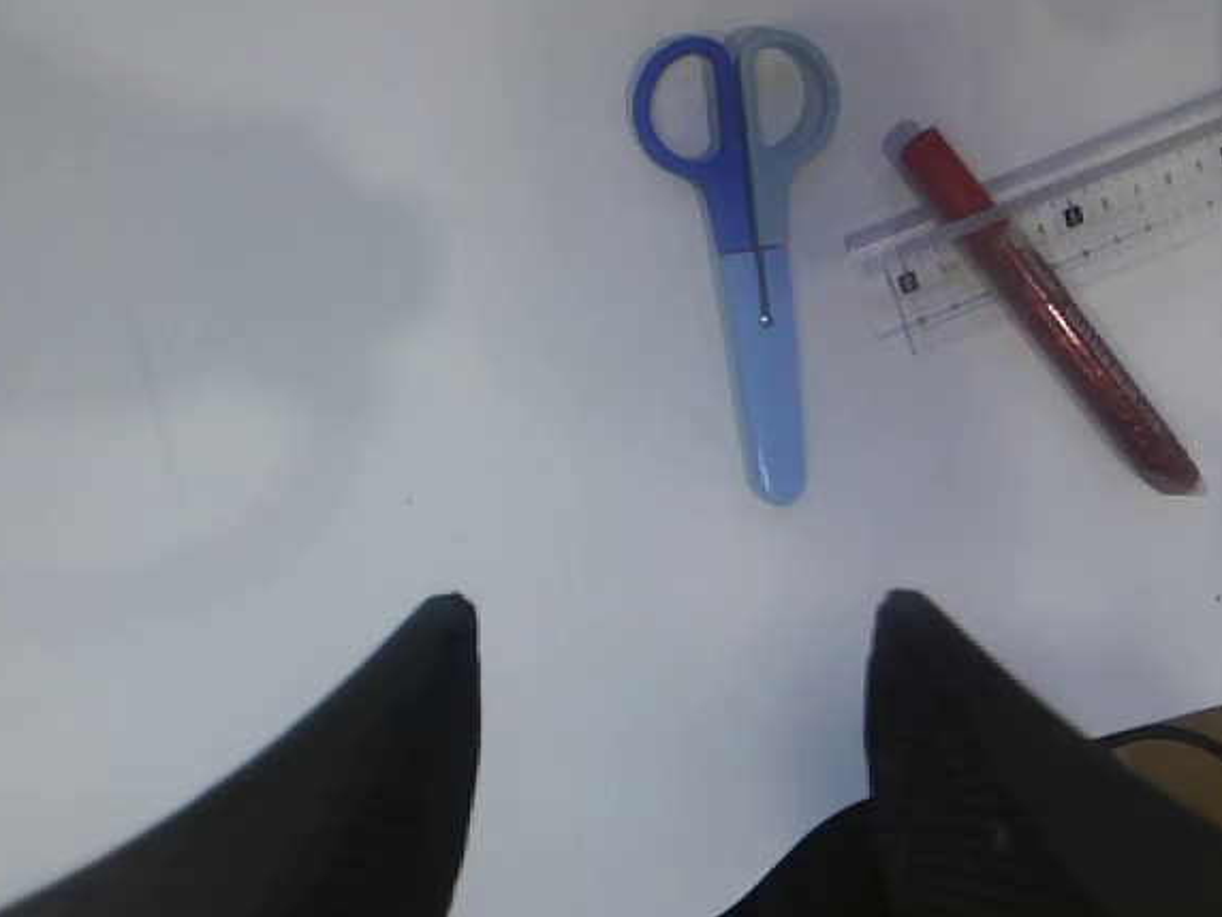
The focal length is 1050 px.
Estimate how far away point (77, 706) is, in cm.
25.2
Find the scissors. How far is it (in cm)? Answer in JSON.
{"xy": [744, 176], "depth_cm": 26.9}
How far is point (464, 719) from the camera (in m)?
0.110
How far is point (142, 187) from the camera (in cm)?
24.5
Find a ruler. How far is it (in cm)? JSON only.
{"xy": [1137, 193], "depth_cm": 28.7}
